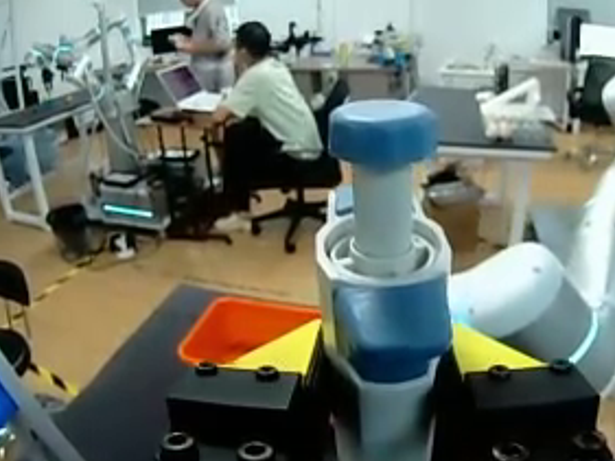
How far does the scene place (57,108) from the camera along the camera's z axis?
3000 millimetres

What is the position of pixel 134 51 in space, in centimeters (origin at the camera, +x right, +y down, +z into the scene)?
(-131.2, -125.0, 307.3)

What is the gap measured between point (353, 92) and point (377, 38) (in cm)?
55.8

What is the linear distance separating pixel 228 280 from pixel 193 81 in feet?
4.24

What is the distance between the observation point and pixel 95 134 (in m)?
5.10

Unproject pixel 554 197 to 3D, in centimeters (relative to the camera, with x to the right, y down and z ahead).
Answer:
(171.5, -18.8, 291.9)

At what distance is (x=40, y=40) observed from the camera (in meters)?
4.41

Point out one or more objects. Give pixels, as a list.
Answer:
- pipette (384, 331)

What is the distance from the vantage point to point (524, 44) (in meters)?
4.49

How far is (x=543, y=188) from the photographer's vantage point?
10.067ft

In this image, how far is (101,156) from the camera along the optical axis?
437.1 cm

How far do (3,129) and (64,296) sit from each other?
50.34 inches

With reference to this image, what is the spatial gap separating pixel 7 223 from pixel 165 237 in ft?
4.67

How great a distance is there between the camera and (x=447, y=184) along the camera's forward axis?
8.111 feet

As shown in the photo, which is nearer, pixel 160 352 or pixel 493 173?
pixel 160 352

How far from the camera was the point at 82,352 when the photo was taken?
1.87 meters

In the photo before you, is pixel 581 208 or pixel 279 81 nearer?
pixel 279 81

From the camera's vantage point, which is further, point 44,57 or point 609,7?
point 609,7
